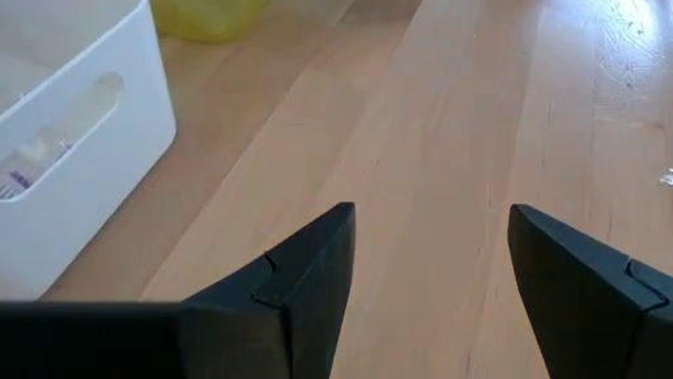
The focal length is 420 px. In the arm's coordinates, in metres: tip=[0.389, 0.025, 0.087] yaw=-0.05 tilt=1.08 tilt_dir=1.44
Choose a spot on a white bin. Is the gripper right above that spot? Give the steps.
White bin: pixel (64, 45)
Where the gripper would land: (383, 336)
Error right in the picture: about -0.176 m
Error up in the picture: about 0.126 m
Picture right, in the arm's axes = (cos(yaw), sin(yaw)) = (cos(-0.05), sin(-0.05)) = (0.999, -0.050)
Picture up, in the arm's axes = (-sin(yaw), cos(yaw)) = (0.050, 0.999)
Move = error right * picture right + error up * picture up = -0.176 * (0.999, -0.050) + 0.126 * (0.050, 0.999) = (-0.170, 0.135) m
Goal = tip + move = (0.389, 0.025) + (-0.170, 0.135) = (0.219, 0.160) m
Distance to move = sqrt((-0.170)^2 + 0.135^2) = 0.217 m
Lined up (within 0.02 m)? 0.217 >= 0.02, so no
